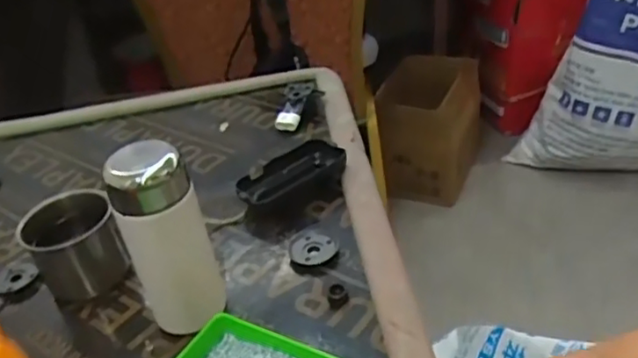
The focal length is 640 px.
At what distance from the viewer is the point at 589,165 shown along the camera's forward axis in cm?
196.6

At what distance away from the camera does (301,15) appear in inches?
46.89

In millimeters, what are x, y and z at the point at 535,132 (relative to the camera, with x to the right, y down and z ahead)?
(684, -149, 2018)

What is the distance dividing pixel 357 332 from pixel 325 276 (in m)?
0.062

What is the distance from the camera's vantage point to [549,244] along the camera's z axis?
179.0cm

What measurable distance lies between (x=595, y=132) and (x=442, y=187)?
464 millimetres

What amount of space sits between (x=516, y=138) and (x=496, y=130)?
8.4cm

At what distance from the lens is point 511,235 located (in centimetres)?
180.8

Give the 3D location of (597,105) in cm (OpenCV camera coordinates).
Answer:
(78.4, -20.7, 180.1)

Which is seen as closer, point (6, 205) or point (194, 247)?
point (194, 247)

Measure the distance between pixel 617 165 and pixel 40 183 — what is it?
5.689ft

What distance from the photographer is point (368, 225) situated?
1.850ft

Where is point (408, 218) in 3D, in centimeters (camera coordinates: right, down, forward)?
(25.5, 11.4, 182.9)

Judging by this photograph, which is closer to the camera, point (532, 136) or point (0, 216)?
point (0, 216)

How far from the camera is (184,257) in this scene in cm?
44.4

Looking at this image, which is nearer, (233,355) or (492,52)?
(233,355)

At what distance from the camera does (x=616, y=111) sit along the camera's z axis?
1782mm

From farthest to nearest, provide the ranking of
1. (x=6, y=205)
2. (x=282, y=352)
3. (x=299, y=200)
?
(x=6, y=205)
(x=299, y=200)
(x=282, y=352)

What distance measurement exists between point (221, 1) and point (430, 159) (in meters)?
0.874

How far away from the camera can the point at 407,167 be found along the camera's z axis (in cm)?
181.8

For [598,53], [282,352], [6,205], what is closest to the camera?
[282,352]

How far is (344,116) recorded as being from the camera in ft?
2.333

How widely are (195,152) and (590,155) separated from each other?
1546 millimetres
